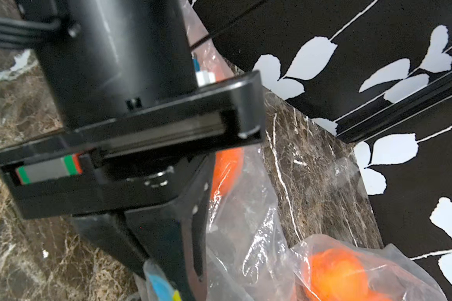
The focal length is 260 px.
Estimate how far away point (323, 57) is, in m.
0.503
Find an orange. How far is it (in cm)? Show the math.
Position in the image: (337, 275)
Edge pixels: (308, 296), (361, 264)
Size in pixels = sqrt((361 - 308)**2 + (296 - 264)**2) = 62 px
Real size ~ 7.0 cm
Depth = focal length * real size / size in pixels = 260 * 7.0 / 62 = 29.4 cm
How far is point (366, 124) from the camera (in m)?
0.638
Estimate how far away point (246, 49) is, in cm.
49.1
